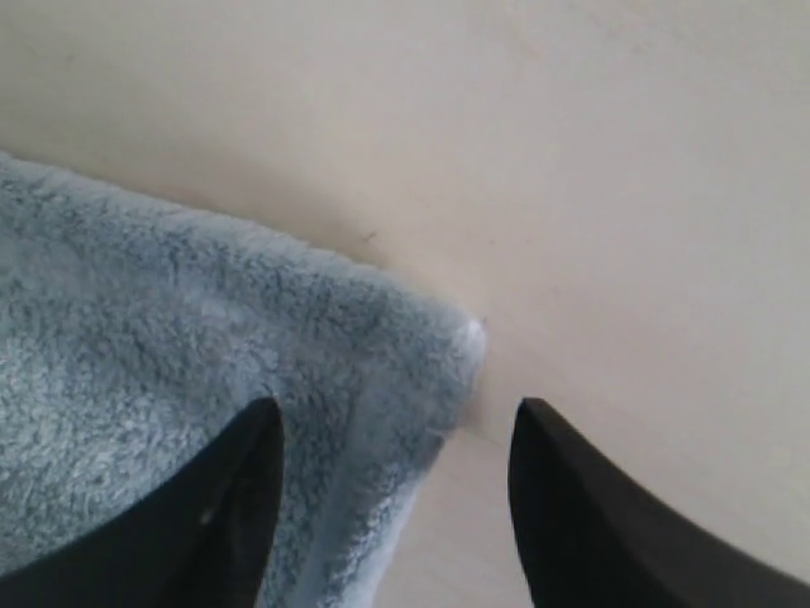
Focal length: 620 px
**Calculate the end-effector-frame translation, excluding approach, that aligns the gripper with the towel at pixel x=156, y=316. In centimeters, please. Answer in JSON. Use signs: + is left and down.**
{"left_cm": 4.9, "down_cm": -2.1}

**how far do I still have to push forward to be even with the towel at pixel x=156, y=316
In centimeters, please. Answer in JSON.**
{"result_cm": 1.5}

